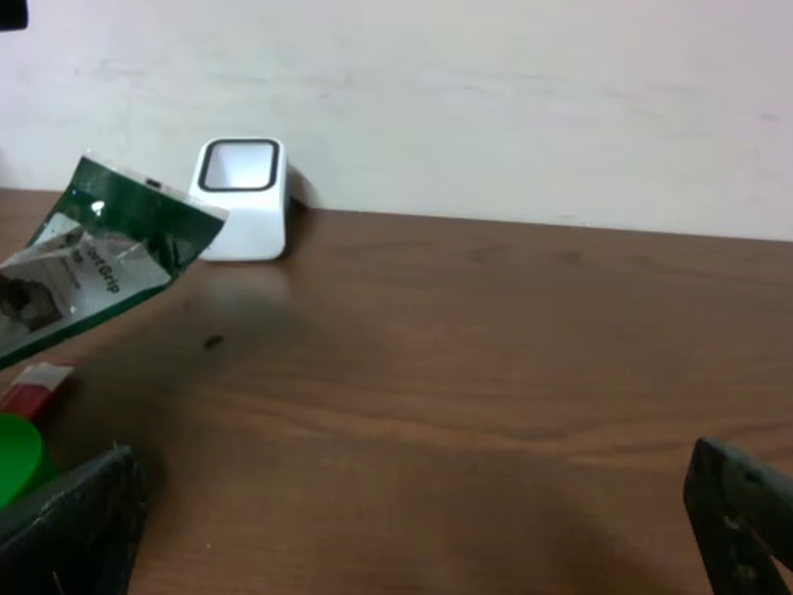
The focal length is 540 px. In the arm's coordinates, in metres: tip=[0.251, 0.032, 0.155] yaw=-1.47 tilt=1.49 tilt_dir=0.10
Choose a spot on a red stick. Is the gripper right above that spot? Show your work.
Red stick: pixel (38, 385)
Spot straight below the gripper: below the image
Gap right in the image: about -0.234 m
Gap up in the image: about 0.201 m
Image right, in the arm's axes = (cos(yaw), sin(yaw)) = (cos(-1.47), sin(-1.47)) = (0.101, -0.995)
Image up, in the arm's axes = (-sin(yaw), cos(yaw)) = (0.995, 0.101)
Move = gap right * image right + gap up * image up = -0.234 * (0.101, -0.995) + 0.201 * (0.995, 0.101) = (0.176, 0.253) m
New position = tip + move = (0.251, 0.032) + (0.176, 0.253) = (0.427, 0.285) m
Distance to move = sqrt(0.176^2 + 0.253^2) = 0.308 m
Lined up (within 0.02 m)? 0.308 >= 0.02, so no
